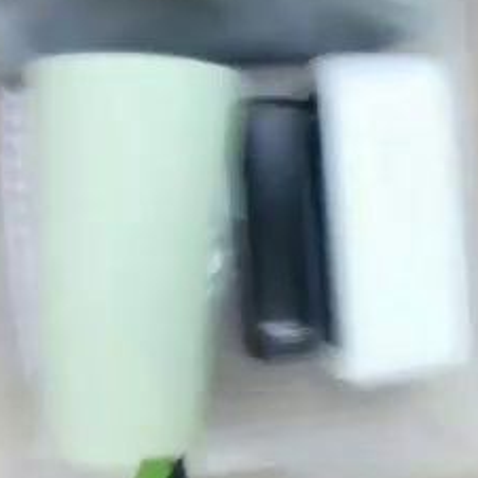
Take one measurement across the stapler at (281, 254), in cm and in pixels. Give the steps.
Real size ≈ 11.1 cm
Endpoints: (271, 98), (289, 358)
Apparent size = √((289 − 271)² + (358 − 98)²) = 261 px
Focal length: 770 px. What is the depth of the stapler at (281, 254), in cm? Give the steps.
Depth = focal length × real size / apparent size = 770 × 11.1 / 261 = 32.7 cm
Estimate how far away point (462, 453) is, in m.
0.387
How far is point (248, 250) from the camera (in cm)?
32.2
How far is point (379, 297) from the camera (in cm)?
30.5
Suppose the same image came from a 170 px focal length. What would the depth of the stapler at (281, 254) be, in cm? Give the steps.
Depth = focal length × real size / apparent size = 170 × 11.1 / 261 = 7.2 cm
